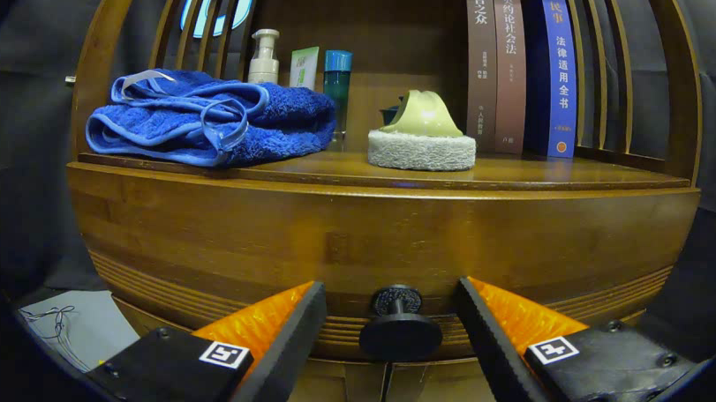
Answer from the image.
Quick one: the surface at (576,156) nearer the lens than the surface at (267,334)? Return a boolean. false
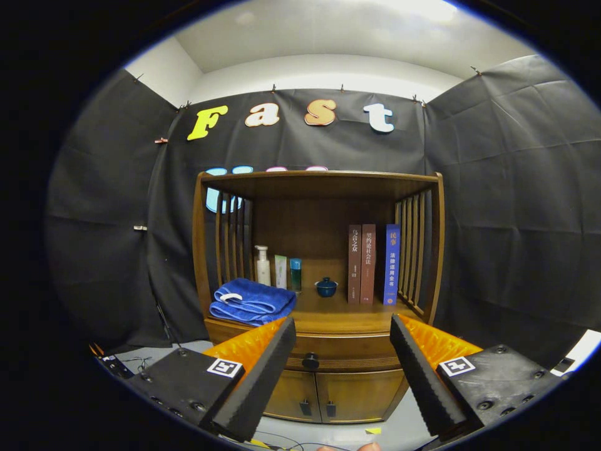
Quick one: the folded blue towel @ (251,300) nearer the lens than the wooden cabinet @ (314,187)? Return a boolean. true
